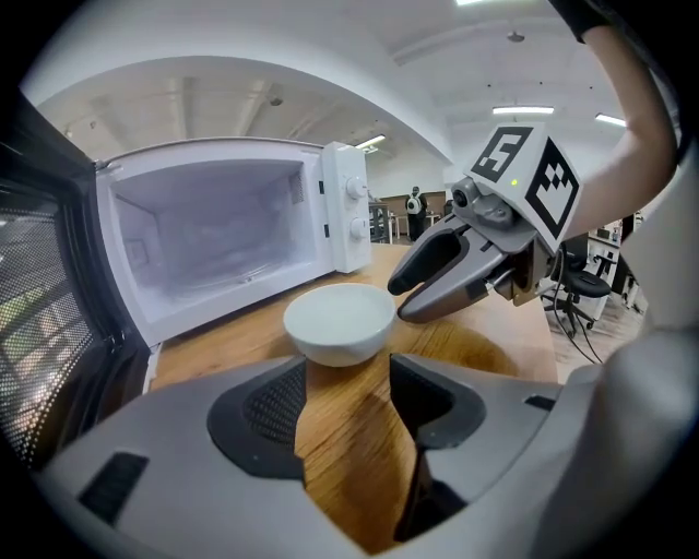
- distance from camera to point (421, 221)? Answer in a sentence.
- The camera is 357.9cm from point (421, 221).
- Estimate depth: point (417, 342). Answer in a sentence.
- It's about 15.7cm away.
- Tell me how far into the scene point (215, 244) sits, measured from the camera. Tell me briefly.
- About 37.3cm from the camera.
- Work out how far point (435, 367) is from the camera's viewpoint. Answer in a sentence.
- It's about 6.7cm away.
